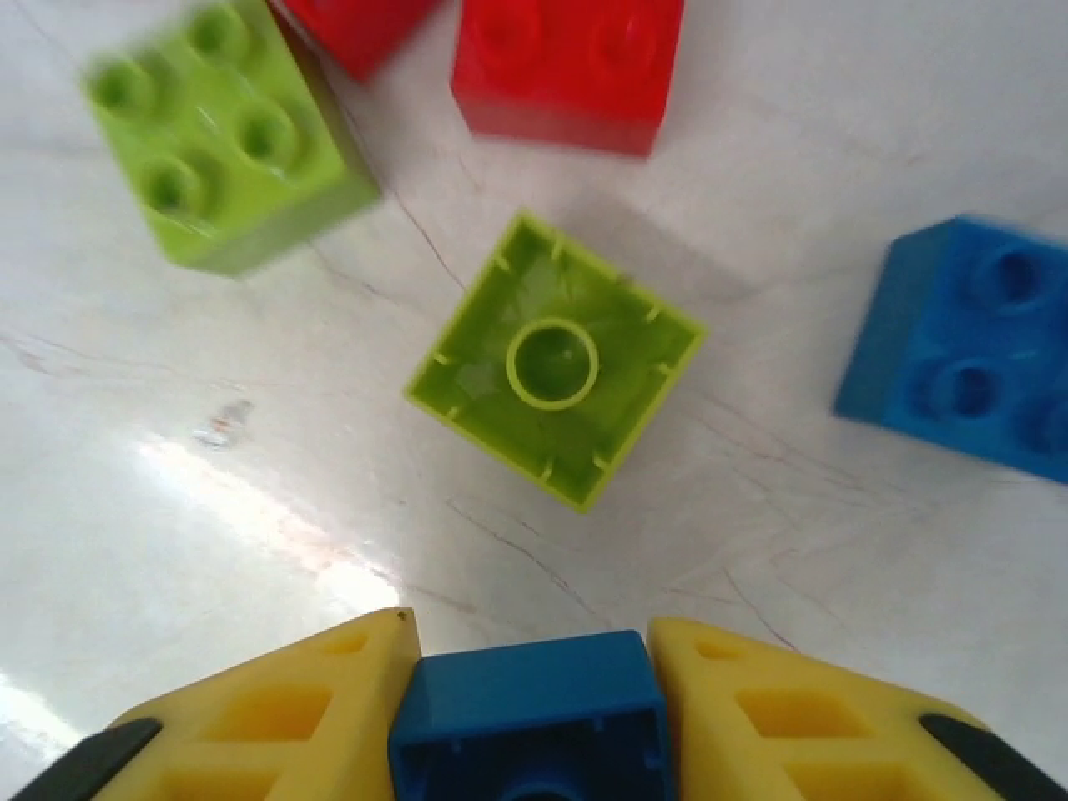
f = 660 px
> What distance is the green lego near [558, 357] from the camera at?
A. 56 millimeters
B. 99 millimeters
B. 99 millimeters
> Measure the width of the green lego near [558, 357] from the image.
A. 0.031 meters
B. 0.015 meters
A. 0.031 meters
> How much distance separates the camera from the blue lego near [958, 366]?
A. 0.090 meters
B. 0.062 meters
A. 0.090 meters
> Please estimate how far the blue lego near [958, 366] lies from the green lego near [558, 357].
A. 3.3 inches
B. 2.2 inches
B. 2.2 inches
